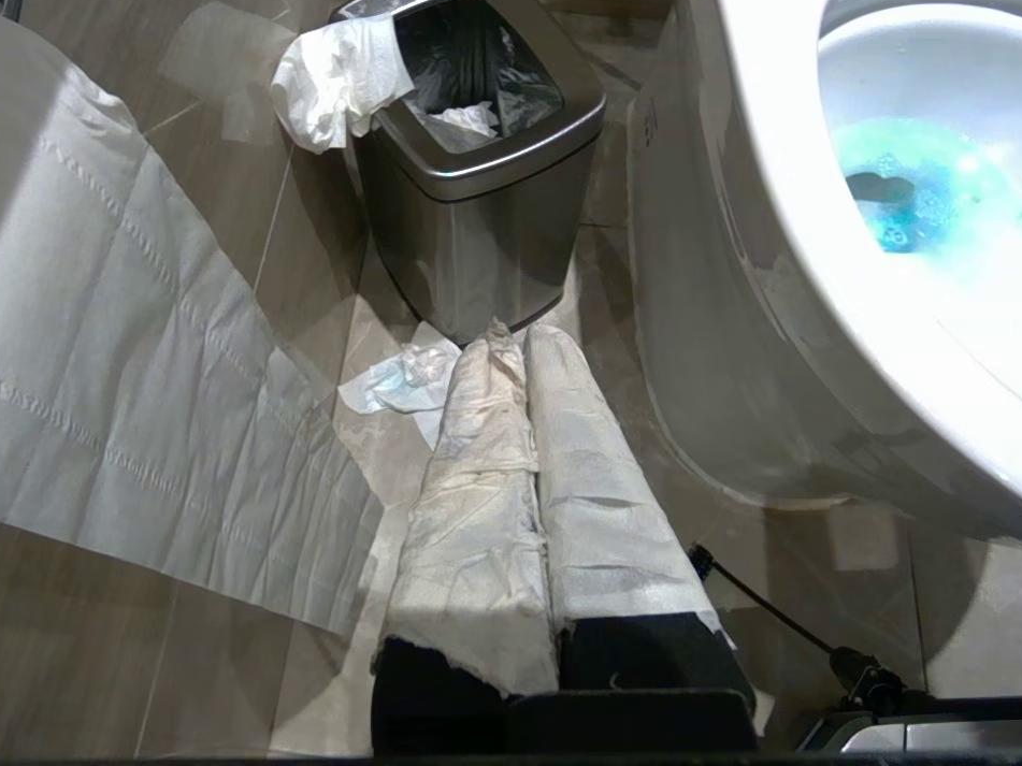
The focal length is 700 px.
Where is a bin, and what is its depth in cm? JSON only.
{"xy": [473, 198], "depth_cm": 57.2}
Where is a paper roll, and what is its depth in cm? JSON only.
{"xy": [28, 375], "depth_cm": 15.3}
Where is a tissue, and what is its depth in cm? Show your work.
Position in the image: (339, 74)
Edges: (274, 105), (403, 65)
Span in the image = sqrt((403 - 274)**2 + (105 - 65)**2) = 135 px
Physical span ~ 10.6 cm
Depth = focal length * physical span / span in the image = 700 * 10.6 / 135 = 55.0 cm
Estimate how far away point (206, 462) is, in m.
0.249
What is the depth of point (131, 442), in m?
0.196
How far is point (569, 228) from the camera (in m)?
0.695
